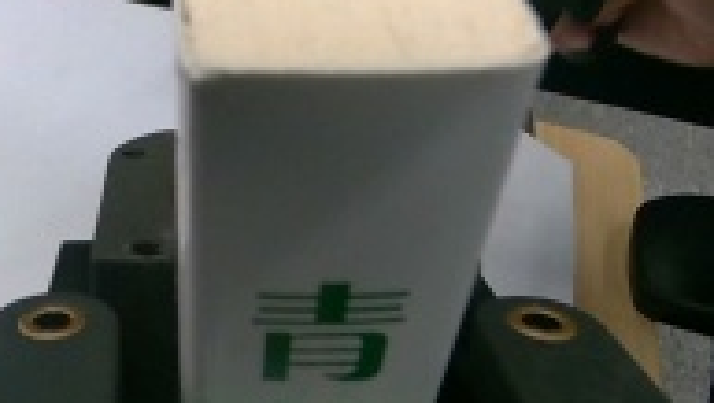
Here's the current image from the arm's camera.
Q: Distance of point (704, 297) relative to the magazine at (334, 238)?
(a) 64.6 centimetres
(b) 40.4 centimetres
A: b
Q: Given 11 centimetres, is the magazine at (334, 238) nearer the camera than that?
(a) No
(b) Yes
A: b
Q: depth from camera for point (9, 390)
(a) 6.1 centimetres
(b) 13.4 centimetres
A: a
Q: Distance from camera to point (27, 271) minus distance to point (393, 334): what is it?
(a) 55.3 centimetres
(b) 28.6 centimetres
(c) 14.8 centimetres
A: b
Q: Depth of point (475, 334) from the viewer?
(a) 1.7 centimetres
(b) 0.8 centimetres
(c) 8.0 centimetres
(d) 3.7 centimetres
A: c
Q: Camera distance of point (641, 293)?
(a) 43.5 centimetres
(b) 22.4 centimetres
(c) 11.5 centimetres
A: a
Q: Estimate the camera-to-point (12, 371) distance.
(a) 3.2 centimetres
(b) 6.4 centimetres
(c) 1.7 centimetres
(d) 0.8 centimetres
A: b
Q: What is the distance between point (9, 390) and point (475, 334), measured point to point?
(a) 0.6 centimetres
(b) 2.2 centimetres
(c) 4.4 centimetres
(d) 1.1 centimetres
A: c
